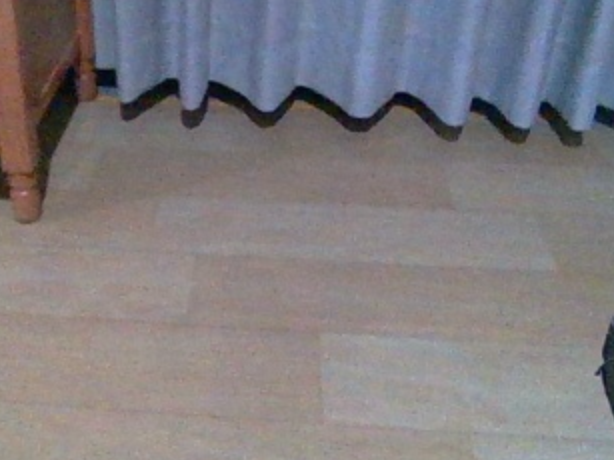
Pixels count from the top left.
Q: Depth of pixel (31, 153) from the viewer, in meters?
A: Roughly 0.918 meters
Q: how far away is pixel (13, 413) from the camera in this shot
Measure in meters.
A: Roughly 0.760 meters
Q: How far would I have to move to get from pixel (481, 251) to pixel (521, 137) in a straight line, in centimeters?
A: Roughly 31.5 centimeters
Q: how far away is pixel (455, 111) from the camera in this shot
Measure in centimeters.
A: Roughly 118.8 centimeters
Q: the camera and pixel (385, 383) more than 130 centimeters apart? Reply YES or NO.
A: NO
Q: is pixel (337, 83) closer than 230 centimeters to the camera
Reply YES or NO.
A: YES
